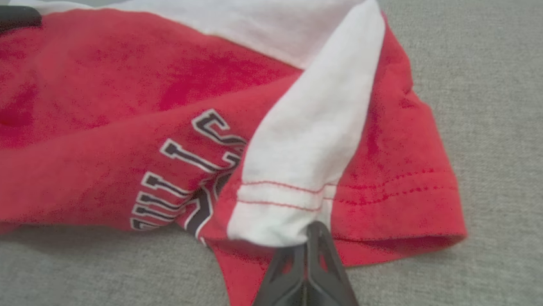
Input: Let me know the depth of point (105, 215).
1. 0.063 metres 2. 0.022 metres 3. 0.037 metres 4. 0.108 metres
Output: 4.
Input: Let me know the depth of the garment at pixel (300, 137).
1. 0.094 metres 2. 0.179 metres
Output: 1.
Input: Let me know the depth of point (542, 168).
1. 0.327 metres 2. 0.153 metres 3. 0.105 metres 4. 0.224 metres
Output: 3.
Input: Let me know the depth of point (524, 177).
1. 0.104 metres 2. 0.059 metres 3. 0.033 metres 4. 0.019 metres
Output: 1.
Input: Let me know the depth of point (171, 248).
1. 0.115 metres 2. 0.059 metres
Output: 1.
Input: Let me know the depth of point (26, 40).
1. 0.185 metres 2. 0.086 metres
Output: 1.
